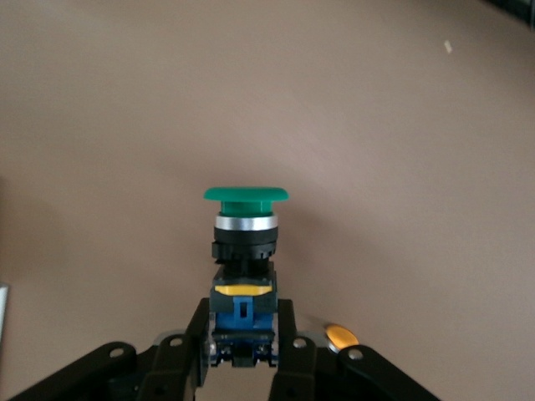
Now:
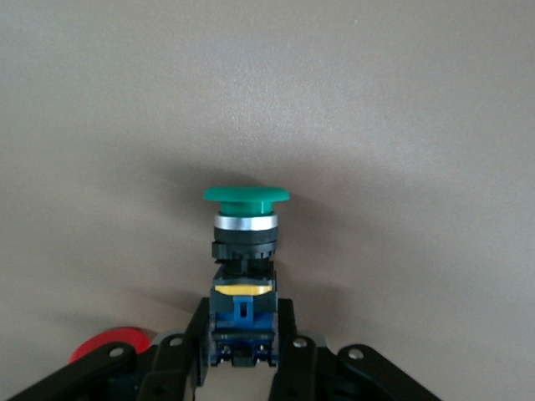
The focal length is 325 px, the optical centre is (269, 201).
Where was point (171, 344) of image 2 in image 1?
on the gripper
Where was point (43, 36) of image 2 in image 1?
[239, 139]
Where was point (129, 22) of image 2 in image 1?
[276, 140]
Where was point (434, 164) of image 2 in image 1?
[393, 218]
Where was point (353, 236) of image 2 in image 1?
[355, 243]
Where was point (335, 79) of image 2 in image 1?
[357, 178]
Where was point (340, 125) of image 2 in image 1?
[356, 196]
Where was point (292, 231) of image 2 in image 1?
[329, 237]
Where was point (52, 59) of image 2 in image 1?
[240, 149]
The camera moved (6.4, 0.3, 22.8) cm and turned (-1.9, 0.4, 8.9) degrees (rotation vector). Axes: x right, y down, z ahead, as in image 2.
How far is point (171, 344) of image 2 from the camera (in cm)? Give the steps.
In image 1: it moves with the camera, so can't triangulate
Estimated depth ≈ 11.7 cm
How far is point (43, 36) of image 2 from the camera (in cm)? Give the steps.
In image 1: (239, 139)
Lens distortion: small
Corrected for the turn = (239, 139) rotated by (1.9, -0.4, -8.9) degrees = (226, 133)
Parallax in x = 226 − 43 = 183 px
Pixels from centre = 226 − 269 = -43 px
Depth = (focal length × move right − pixels from centre × move ahead) ÷ parallax = (325 × 6.4 − (-43) × 22.8) ÷ 183 = (2080 − (-980.4)) ÷ 183 = 3060.4 ÷ 183 = 16.7 cm
